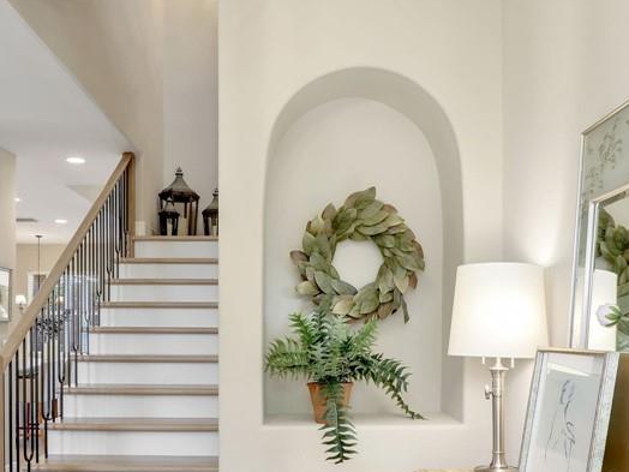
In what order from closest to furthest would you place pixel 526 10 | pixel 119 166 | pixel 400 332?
pixel 526 10 → pixel 400 332 → pixel 119 166

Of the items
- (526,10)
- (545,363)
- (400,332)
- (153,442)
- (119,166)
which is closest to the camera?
(545,363)

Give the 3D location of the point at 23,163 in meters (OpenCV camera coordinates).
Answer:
(-2.58, -0.62, 6.23)

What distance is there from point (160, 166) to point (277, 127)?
394 cm

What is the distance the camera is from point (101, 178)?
681 centimetres

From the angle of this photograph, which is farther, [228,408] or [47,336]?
[47,336]

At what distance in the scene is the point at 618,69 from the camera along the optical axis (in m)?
1.86

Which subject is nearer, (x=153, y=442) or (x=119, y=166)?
(x=153, y=442)

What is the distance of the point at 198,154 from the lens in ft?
22.4

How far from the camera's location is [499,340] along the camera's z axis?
6.90 ft

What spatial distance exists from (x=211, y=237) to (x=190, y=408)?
84.4 inches

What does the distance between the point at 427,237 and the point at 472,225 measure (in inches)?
16.0

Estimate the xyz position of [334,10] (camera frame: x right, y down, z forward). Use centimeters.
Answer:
(8, -88, 286)

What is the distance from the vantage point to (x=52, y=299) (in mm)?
4147

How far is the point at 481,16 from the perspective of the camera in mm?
2881

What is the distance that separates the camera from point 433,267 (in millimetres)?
3162

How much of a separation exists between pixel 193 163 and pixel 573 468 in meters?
5.65

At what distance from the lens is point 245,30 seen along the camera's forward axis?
2.83 metres

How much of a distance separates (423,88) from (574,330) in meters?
1.29

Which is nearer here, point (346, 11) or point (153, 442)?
point (346, 11)

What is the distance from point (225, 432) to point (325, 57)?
154 centimetres

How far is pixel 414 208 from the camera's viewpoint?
318 centimetres

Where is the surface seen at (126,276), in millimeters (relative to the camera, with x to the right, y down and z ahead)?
(-1493, 335, 5468)
